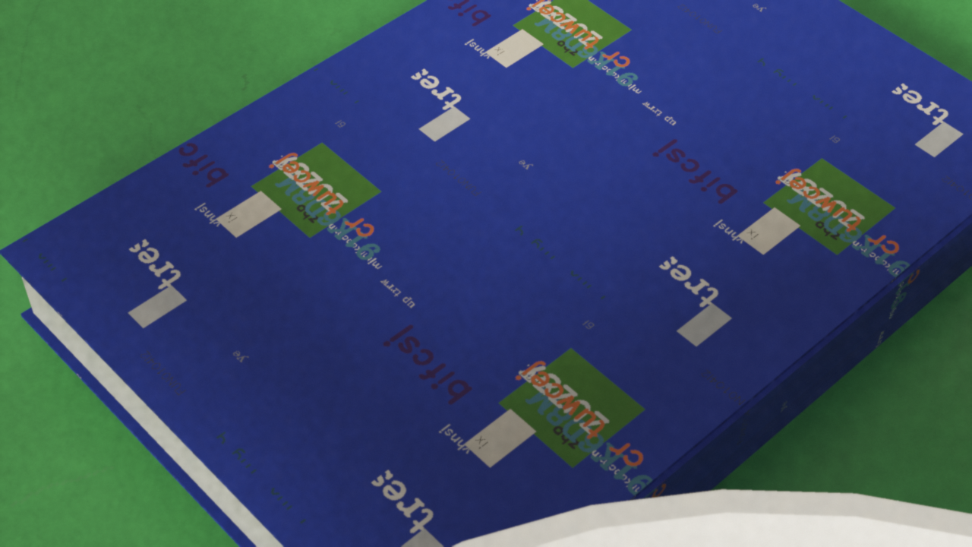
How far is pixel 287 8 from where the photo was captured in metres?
0.375

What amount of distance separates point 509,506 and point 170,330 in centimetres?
7.1

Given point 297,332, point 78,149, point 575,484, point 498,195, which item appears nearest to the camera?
point 575,484

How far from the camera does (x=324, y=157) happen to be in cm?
31.5

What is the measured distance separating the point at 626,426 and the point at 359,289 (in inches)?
2.22

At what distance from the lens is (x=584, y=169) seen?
31.3 centimetres

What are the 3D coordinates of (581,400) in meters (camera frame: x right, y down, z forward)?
(0.017, 0.022, 0.277)

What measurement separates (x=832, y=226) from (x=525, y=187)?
6.0cm

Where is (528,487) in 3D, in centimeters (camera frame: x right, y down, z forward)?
(0.7, 3.6, 26.6)

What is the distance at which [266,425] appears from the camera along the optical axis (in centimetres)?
27.3

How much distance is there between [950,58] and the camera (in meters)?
0.365

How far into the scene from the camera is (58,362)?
0.307 m

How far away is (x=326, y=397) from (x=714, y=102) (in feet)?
0.347

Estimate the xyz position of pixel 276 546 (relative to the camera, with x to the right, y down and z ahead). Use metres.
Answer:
(-0.035, 0.046, 0.270)

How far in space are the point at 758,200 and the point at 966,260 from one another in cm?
4.6

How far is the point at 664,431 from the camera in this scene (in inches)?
10.75

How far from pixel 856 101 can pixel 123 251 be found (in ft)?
0.493

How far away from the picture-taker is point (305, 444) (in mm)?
271

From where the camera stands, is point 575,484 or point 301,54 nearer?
point 575,484

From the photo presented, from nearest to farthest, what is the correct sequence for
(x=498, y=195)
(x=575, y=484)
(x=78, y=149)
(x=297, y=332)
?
(x=575, y=484), (x=297, y=332), (x=498, y=195), (x=78, y=149)

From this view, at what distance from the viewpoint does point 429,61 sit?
1.095 ft

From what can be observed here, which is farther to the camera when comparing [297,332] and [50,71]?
[50,71]
